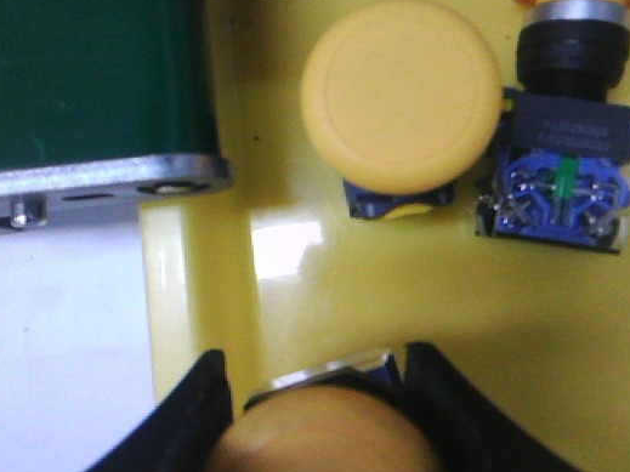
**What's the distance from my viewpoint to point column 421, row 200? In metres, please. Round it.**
About 0.14 metres.

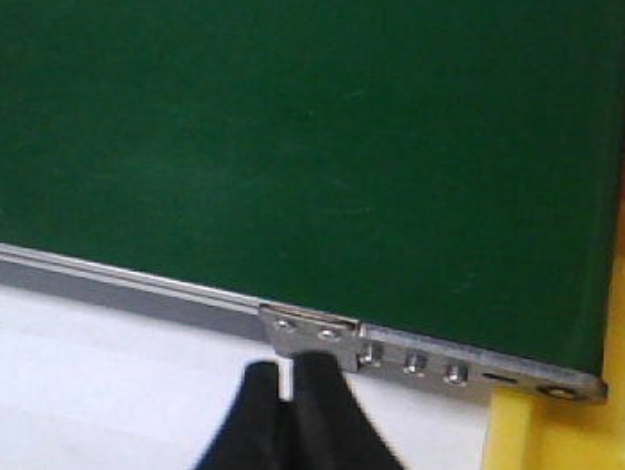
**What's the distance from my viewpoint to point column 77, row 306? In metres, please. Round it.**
About 0.37 metres.

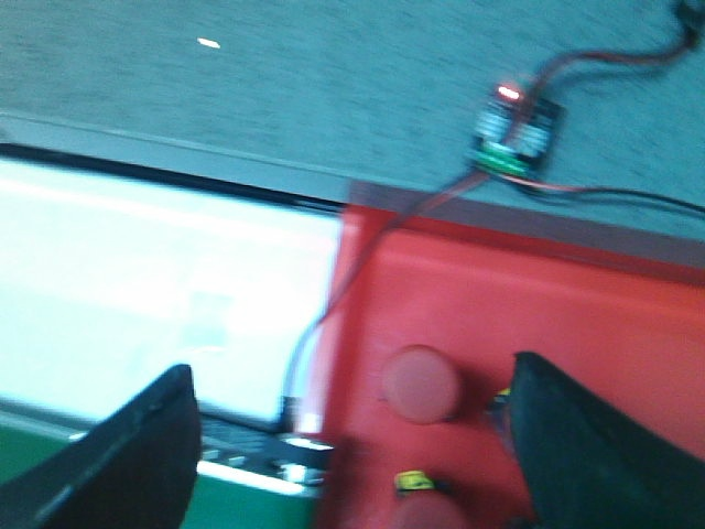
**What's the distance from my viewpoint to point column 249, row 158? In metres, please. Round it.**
About 0.28 metres.

